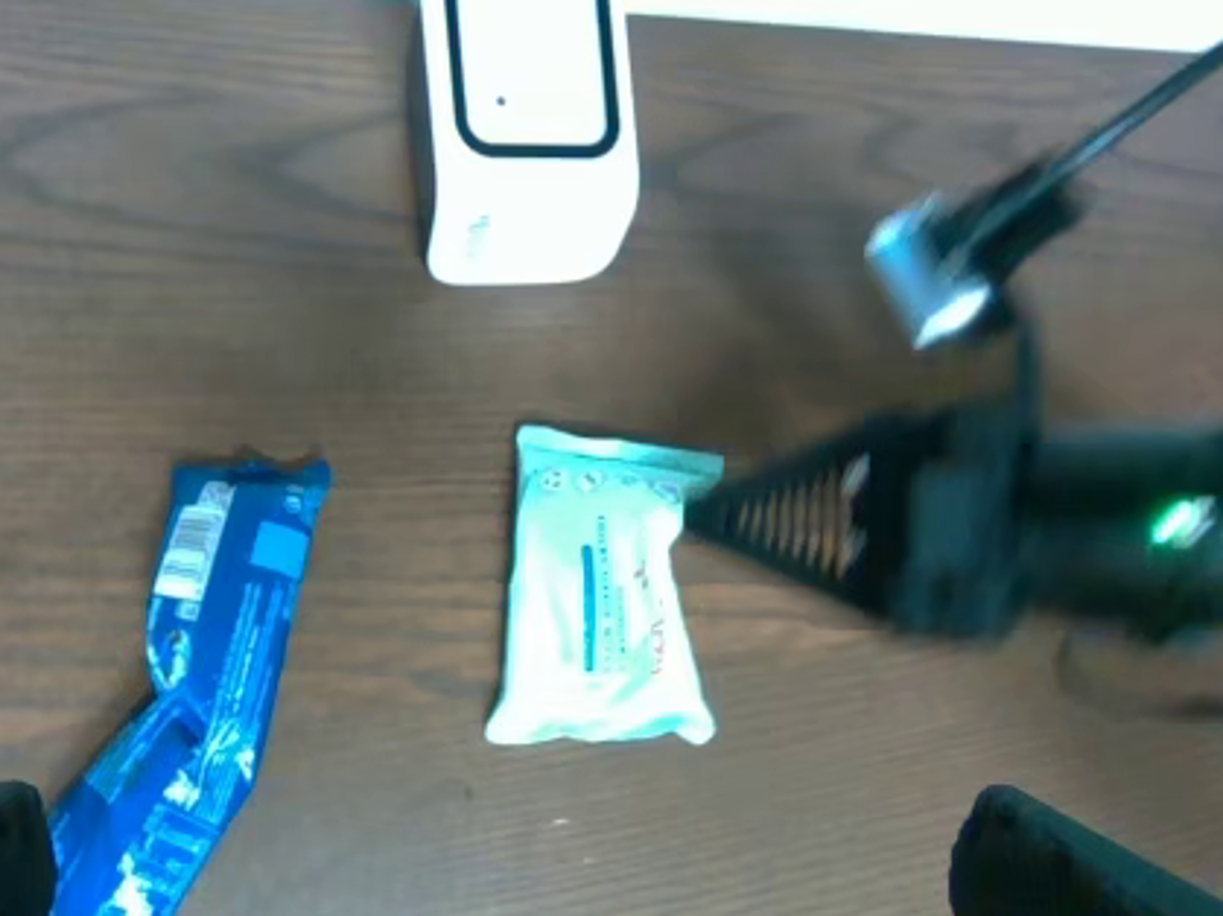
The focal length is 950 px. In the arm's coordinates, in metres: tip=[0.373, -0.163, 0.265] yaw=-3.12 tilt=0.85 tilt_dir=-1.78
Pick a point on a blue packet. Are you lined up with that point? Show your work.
Blue packet: pixel (156, 797)
Where the gripper would land, going straight down: (299, 858)
Offset right in the picture ≈ -0.050 m
Offset up in the picture ≈ 0.018 m
Picture right, in the arm's axes = (cos(yaw), sin(yaw)) = (cos(-3.12), sin(-3.12)) = (-1.000, -0.022)
Picture up, in the arm's axes = (-sin(yaw), cos(yaw)) = (0.022, -1.000)
Move = offset right * picture right + offset up * picture up = -0.050 * (-1.000, -0.022) + 0.018 * (0.022, -1.000) = (0.050, -0.017) m
New position = tip + move = (0.373, -0.163) + (0.050, -0.017) = (0.423, -0.180) m
Length of the move = sqrt(0.050^2 + (-0.017)^2) = 0.053 m
Lined up (within 0.02 m)? 0.053 >= 0.02, so no
